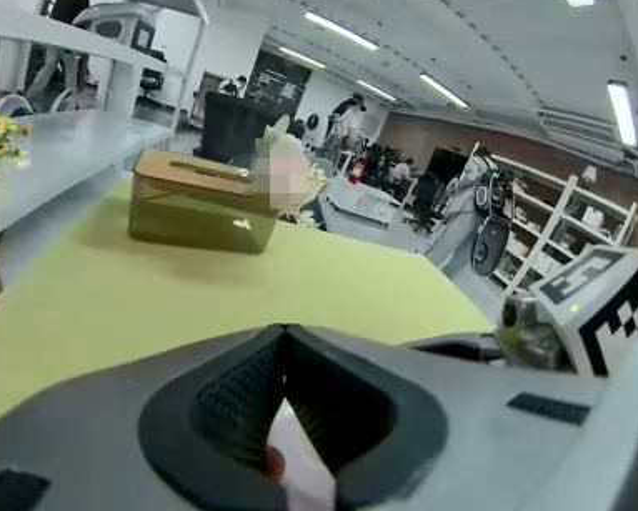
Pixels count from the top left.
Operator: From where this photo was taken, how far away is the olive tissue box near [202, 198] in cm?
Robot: 27.9
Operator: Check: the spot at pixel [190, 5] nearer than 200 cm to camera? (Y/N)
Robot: Y.
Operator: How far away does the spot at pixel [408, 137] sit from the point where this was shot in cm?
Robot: 512.1
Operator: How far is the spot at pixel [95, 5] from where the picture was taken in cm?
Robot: 47.5
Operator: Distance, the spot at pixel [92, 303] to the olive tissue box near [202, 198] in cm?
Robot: 17.0
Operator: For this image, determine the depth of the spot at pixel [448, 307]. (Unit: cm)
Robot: 52.7
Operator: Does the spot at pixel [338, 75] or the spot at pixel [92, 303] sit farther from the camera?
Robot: spot at pixel [338, 75]
